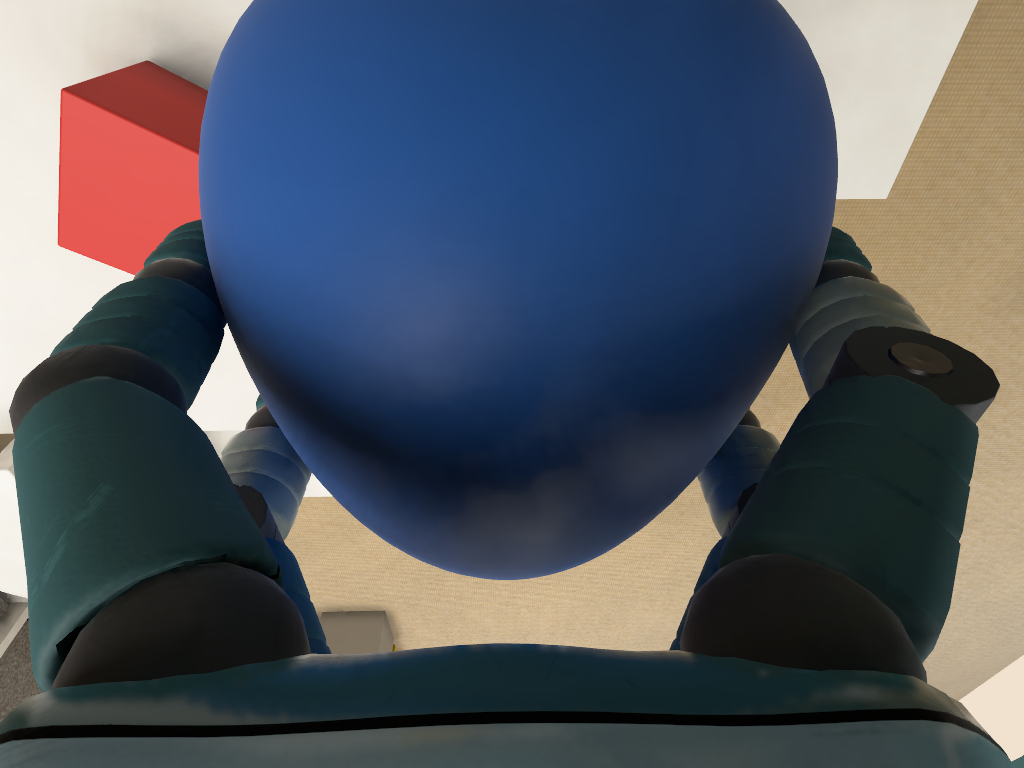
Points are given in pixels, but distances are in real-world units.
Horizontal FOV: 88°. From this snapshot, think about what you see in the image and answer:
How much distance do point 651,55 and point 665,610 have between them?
209.0 cm

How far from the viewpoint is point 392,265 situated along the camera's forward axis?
61mm

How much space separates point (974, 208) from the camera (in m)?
0.965

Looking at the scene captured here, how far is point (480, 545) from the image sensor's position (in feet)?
0.261

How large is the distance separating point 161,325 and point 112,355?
11 millimetres

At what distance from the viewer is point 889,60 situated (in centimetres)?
52.8

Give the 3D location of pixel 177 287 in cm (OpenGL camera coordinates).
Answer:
(-5.5, 1.6, -8.7)

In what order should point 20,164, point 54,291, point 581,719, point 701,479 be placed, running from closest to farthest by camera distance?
1. point 581,719
2. point 701,479
3. point 20,164
4. point 54,291

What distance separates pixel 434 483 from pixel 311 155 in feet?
0.146

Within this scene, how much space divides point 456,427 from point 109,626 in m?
0.037

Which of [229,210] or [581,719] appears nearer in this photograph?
[581,719]

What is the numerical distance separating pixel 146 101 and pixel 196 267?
29.8cm

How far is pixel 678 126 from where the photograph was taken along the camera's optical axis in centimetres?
6.3

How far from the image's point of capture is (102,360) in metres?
0.069

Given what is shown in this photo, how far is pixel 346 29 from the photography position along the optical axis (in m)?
0.067

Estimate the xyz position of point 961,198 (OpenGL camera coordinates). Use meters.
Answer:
(0.810, 0.334, -0.953)

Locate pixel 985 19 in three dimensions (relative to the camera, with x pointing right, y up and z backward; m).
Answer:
(0.699, 0.538, -0.780)

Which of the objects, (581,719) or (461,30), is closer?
(581,719)

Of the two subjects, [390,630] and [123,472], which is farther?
[390,630]

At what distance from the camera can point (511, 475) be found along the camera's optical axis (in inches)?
2.68

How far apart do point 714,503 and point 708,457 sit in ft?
0.082

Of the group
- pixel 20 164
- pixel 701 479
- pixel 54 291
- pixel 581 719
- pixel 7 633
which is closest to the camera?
pixel 581 719

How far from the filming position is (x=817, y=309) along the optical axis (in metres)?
0.088
